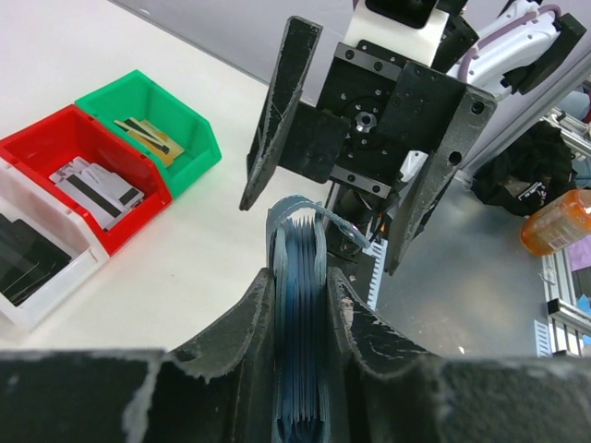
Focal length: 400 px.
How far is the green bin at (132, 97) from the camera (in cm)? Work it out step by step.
True span ≈ 18.3 cm
Edge pixels: (111, 83), (203, 171)
Apparent span = √((203 − 111)² + (171 − 83)²) = 127 px
Distance from the camera = focal length × true span / apparent span = 400 × 18.3 / 127 = 57.6 cm
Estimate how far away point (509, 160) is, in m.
0.896
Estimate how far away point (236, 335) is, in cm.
8.4
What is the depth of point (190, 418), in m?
0.038
